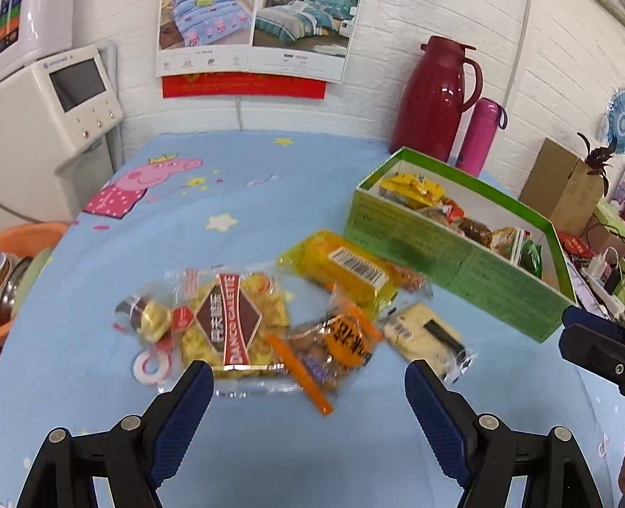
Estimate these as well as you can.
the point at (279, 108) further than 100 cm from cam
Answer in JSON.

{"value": false}

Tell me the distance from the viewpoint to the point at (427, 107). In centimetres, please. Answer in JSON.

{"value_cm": 49.5}

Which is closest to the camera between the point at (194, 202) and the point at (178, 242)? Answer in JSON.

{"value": "point at (178, 242)"}

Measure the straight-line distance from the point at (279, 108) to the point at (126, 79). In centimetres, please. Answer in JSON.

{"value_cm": 37.7}

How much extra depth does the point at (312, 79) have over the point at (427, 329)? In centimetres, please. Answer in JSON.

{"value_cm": 30.5}

